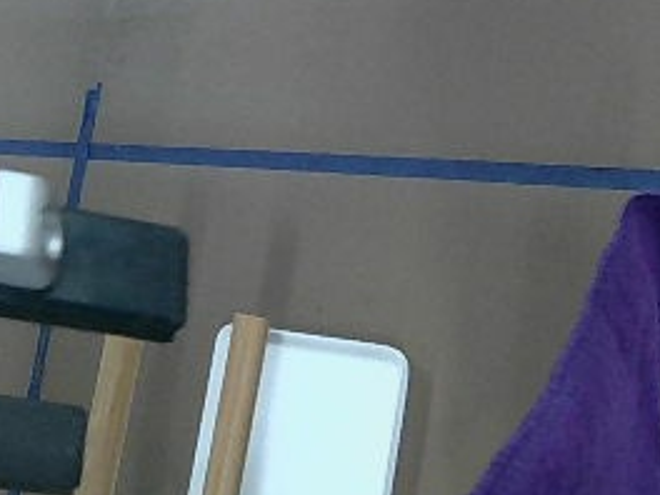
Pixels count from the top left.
Is the separation between the spot at pixel <348, 151> and the camera under 44cm? (Y/N)
N
What's the camera depth reading for the spot at pixel <266, 133>?
61.9cm
Is the separation between the spot at pixel <331, 123> and the camera under 100cm? (Y/N)
Y
How do the spot at pixel <646, 491> and the spot at pixel <213, 98> compare, which is closer to the camera?
The spot at pixel <646, 491>
Give me the depth of the spot at pixel <476, 103>.
56.3cm
Based on this photo, what's the distance between the spot at pixel <331, 123> and the spot at pixel <266, 133>?
4.0cm
